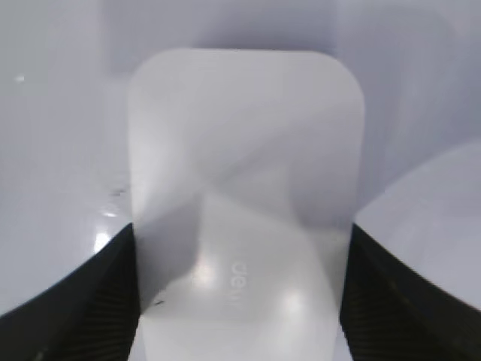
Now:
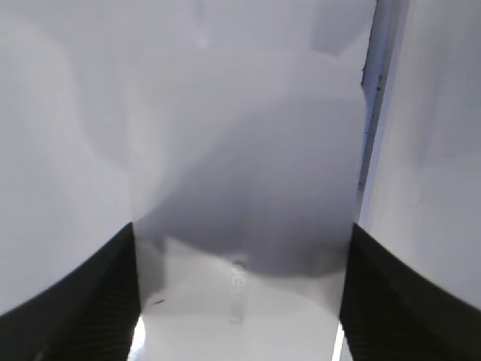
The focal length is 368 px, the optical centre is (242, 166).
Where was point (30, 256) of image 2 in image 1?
out of view
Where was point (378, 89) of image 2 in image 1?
out of view
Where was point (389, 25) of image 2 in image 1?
out of view
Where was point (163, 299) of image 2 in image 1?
moved
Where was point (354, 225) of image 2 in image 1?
on the gripper
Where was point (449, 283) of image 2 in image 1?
out of view
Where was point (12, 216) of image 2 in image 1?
out of view
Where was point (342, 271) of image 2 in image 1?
on the gripper
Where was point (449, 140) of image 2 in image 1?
out of view
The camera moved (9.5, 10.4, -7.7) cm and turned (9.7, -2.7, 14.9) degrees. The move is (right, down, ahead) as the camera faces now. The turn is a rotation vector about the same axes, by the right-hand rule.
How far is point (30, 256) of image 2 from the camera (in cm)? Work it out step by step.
Match in image 1: out of view, so can't triangulate
Depth ≈ 22.9 cm
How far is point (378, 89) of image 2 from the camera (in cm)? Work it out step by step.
Match in image 1: out of view, so can't triangulate
Depth ≈ 22.2 cm
